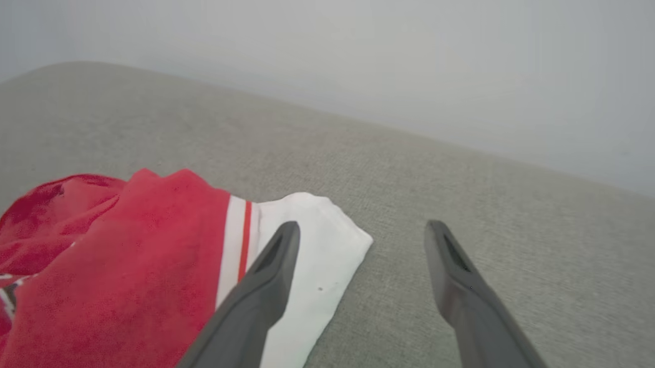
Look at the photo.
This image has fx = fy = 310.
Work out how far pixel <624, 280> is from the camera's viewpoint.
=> 20.4 cm
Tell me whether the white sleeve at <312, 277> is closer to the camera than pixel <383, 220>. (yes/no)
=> yes
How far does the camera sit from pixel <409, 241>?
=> 23.3 cm
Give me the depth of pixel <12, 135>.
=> 38.8 cm
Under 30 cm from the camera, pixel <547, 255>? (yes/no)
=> yes
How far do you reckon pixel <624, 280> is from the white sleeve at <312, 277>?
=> 22.5 cm
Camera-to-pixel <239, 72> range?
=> 53.7 cm
